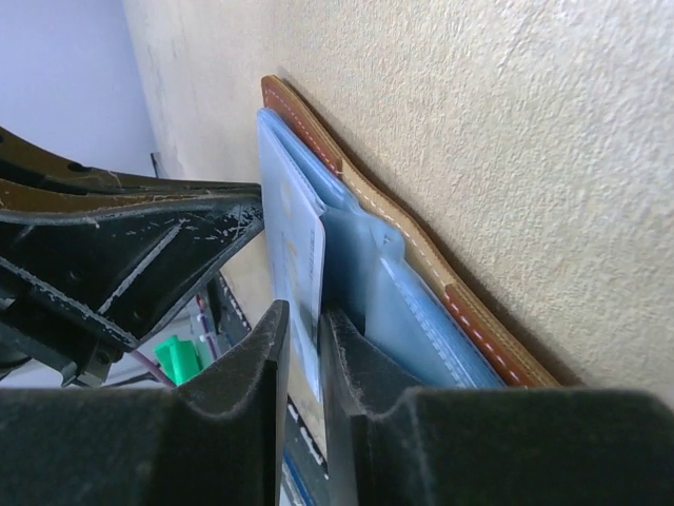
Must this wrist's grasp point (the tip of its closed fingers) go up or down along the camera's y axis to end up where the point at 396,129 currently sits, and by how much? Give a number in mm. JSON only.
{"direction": "up", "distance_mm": 44}

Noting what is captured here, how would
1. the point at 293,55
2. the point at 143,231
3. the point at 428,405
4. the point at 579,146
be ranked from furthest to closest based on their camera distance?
the point at 143,231
the point at 293,55
the point at 579,146
the point at 428,405

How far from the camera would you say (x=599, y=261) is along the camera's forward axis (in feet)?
0.21

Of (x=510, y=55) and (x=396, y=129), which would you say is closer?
(x=510, y=55)

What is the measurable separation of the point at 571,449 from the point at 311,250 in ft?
0.31

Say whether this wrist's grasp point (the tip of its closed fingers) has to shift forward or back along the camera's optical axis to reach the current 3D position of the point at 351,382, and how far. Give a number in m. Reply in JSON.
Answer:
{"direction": "back", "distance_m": 0.069}

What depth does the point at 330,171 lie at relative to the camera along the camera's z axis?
12.0 centimetres

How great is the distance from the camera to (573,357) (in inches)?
2.85

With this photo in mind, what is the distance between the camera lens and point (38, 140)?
62.2 centimetres

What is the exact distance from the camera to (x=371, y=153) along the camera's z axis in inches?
4.40

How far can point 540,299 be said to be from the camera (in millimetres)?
76

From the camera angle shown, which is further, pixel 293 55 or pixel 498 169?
pixel 293 55

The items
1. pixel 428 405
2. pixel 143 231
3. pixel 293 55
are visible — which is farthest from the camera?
pixel 143 231

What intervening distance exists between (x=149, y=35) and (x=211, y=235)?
336 mm

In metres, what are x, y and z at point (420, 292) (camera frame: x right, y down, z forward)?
(0.016, 0.008, 0.092)

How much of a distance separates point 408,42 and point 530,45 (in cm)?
2.9

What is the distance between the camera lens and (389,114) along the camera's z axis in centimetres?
10.1

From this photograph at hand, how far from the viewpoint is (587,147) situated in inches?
2.43

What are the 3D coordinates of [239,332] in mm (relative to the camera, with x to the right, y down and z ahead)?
(-80, 65, 369)

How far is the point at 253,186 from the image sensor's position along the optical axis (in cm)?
18.1

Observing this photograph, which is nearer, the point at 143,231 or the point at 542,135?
the point at 542,135

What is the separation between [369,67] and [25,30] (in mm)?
662

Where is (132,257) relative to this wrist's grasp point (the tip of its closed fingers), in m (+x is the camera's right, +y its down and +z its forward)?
(-0.070, -0.016, 0.026)

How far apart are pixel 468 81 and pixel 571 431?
0.06 m

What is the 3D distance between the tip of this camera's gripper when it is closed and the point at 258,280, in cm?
12.3

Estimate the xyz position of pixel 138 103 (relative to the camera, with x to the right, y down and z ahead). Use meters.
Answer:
(-0.295, -0.221, 0.662)

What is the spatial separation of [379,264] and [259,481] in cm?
5.4
